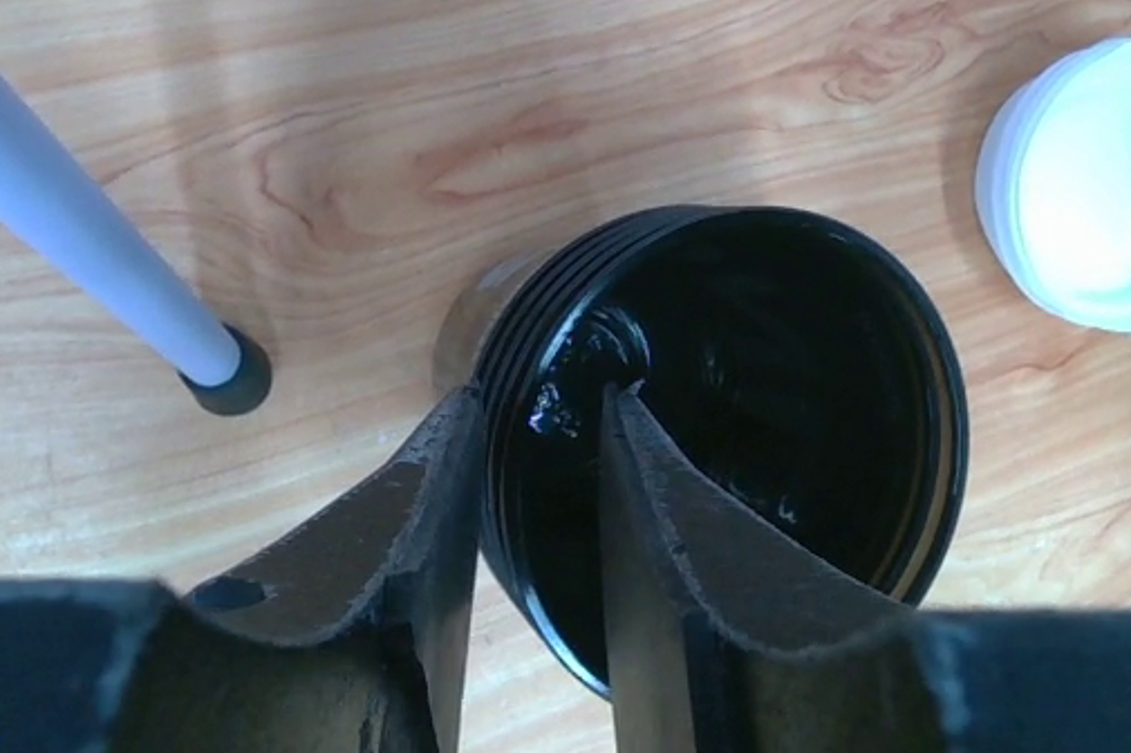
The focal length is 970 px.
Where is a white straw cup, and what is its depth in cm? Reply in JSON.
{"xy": [1129, 151], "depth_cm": 31.1}
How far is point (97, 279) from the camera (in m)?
0.154
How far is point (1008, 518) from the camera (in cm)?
33.4
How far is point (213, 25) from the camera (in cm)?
24.0
